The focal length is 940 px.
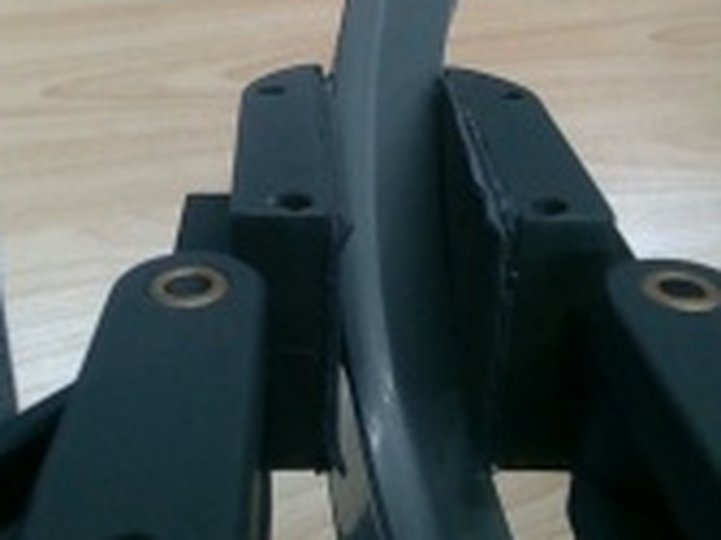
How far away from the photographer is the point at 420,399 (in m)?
0.09

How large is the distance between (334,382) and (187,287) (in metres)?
0.02

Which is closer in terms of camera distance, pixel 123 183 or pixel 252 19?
pixel 123 183

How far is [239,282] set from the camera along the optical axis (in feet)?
0.25

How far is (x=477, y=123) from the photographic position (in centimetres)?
9.5

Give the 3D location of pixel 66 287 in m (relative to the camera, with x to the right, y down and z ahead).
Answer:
(-0.110, 0.006, 0.350)

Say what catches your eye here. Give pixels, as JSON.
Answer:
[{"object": "band", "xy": [395, 92]}]

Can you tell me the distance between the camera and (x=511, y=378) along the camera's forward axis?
86mm

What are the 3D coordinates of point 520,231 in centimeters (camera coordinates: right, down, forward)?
(1.4, -0.3, 8.1)

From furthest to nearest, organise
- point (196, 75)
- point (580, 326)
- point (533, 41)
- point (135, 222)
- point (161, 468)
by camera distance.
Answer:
point (533, 41) > point (196, 75) > point (135, 222) > point (580, 326) > point (161, 468)

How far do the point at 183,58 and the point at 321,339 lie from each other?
0.33 meters

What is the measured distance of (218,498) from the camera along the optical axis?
57 mm

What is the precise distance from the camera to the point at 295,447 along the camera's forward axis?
0.09 meters

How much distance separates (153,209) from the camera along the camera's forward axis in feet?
1.21

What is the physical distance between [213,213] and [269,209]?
0.039ft

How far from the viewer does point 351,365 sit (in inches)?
3.61

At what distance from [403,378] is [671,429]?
0.03m

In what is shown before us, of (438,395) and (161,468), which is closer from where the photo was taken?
(161,468)
